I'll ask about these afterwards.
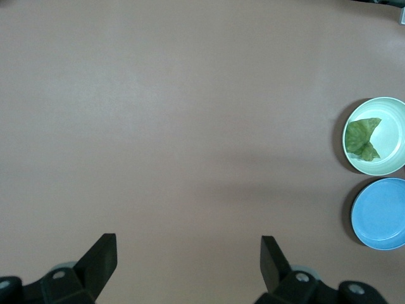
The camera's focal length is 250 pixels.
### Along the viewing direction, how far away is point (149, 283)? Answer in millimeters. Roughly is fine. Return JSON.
{"answer_mm": 654}

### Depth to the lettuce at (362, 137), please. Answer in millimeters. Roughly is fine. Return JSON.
{"answer_mm": 606}

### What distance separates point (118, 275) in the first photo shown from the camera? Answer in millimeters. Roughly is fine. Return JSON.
{"answer_mm": 647}

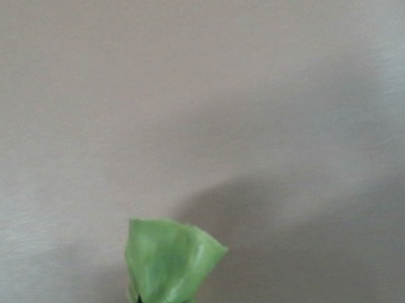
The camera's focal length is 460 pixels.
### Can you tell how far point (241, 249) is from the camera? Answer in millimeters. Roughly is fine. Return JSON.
{"answer_mm": 210}

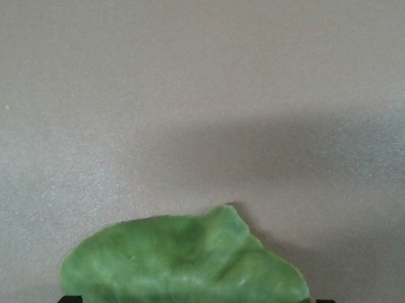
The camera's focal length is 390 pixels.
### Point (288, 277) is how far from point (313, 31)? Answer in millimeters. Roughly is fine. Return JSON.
{"answer_mm": 109}

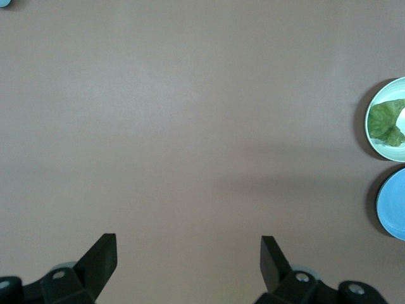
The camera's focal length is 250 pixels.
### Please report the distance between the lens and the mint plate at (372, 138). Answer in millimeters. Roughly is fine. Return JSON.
{"answer_mm": 583}

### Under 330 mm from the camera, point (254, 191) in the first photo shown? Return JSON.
{"answer": false}

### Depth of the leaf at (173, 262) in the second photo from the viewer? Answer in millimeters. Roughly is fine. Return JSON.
{"answer_mm": 141}

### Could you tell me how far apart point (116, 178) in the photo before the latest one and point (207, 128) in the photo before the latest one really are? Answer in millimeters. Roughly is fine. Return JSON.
{"answer_mm": 46}

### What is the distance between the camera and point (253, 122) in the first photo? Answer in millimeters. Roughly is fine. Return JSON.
{"answer_mm": 618}

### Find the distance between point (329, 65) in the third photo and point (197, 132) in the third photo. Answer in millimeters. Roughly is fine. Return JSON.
{"answer_mm": 67}

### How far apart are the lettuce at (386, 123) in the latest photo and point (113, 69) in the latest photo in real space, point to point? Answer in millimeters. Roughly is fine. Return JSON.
{"answer_mm": 655}

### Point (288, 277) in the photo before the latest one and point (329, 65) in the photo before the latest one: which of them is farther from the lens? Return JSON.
{"answer": "point (329, 65) in the photo before the latest one"}

